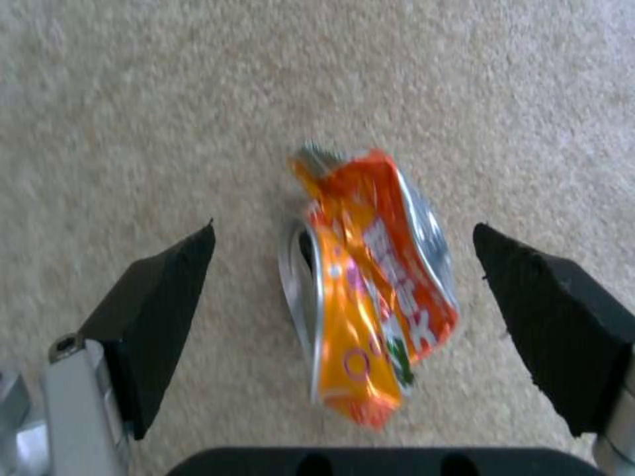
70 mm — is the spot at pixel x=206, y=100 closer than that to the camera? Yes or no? No.
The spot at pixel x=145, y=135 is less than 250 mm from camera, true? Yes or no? Yes.
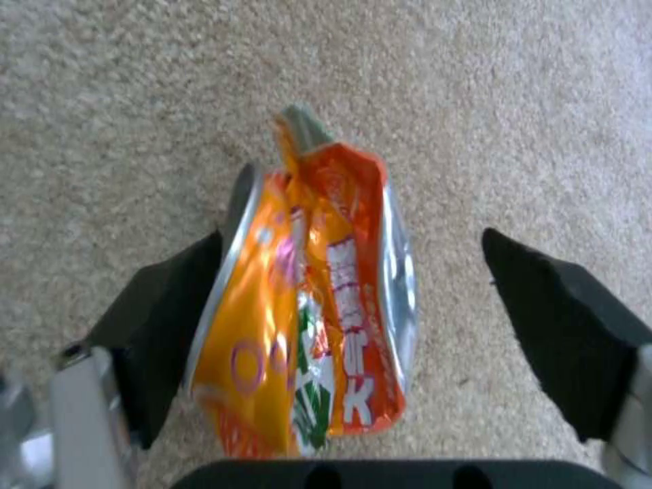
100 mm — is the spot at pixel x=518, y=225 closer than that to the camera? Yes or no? No.
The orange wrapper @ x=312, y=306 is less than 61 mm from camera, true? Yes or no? No.
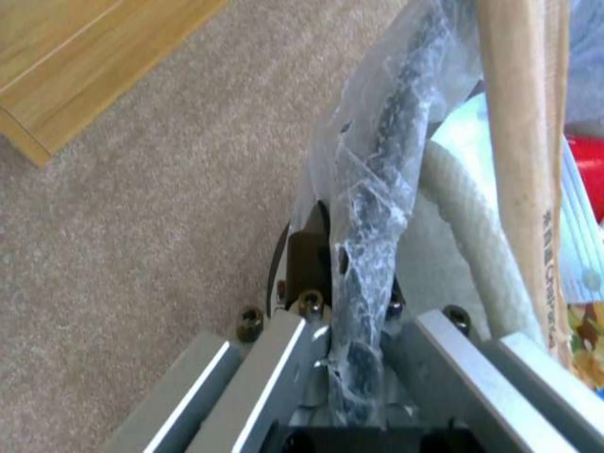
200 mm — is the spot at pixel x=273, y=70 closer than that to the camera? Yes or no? No.
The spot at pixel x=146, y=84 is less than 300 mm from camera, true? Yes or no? No.
